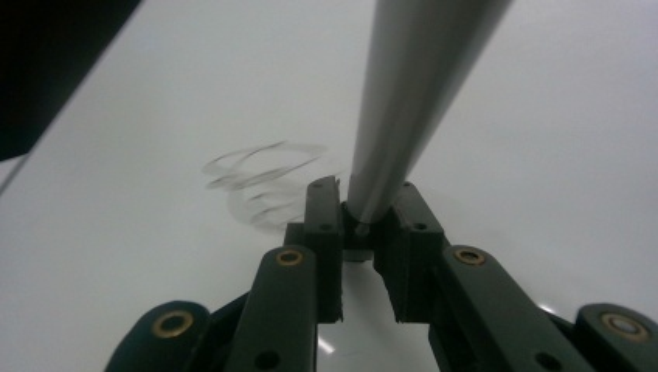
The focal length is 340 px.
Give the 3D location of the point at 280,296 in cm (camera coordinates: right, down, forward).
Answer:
(-0.9, 2.0, 6.0)

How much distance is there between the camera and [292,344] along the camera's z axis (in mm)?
50

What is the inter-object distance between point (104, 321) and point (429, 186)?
0.152 metres

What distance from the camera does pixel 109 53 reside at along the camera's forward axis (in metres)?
0.225

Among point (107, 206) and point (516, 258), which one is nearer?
point (516, 258)

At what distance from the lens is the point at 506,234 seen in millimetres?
116

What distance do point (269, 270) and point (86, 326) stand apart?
138mm

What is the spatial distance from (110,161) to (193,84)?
0.064 m

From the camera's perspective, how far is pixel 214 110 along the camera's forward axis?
0.170m

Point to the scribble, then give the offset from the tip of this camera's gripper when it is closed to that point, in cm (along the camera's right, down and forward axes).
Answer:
(264, 175), offset (-3.6, -1.1, 3.3)

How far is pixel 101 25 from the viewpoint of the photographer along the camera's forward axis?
24.1 centimetres

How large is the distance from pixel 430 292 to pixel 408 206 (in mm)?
21

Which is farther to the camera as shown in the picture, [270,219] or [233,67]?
[233,67]

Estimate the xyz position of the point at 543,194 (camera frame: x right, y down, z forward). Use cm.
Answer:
(7.5, 0.3, 11.6)

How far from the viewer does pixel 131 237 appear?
161 millimetres

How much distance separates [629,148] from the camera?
111 mm

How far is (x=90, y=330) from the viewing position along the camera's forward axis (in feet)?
0.493

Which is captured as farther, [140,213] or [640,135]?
[140,213]

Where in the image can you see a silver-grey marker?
(412, 93)
